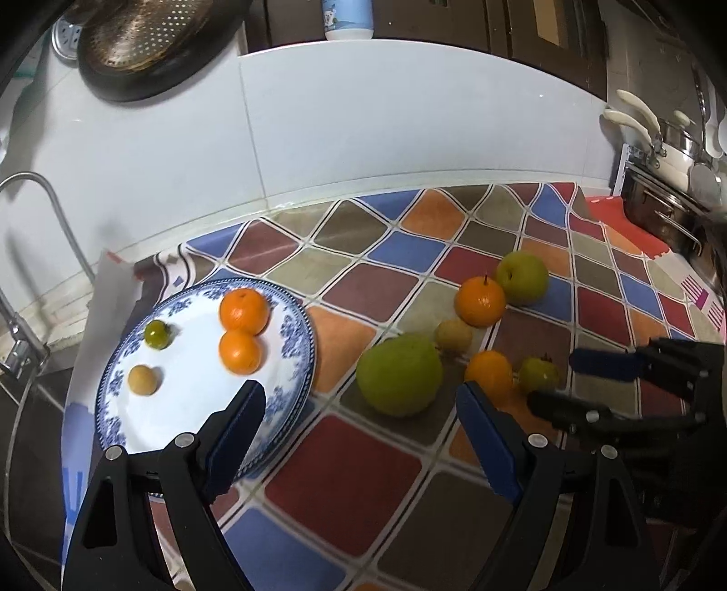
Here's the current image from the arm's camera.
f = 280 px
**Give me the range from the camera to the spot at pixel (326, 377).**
~19.0 cm

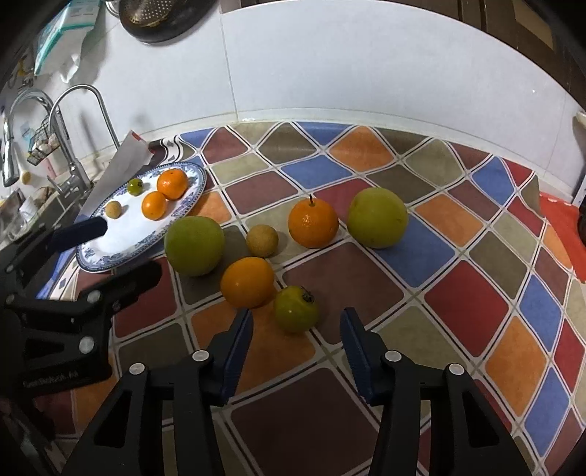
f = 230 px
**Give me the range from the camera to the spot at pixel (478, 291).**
~14.4 cm

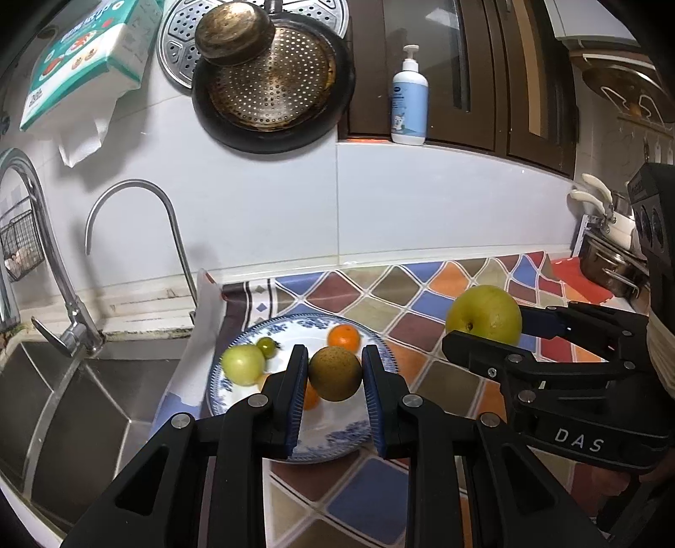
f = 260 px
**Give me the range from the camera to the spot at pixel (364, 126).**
~39.4 cm

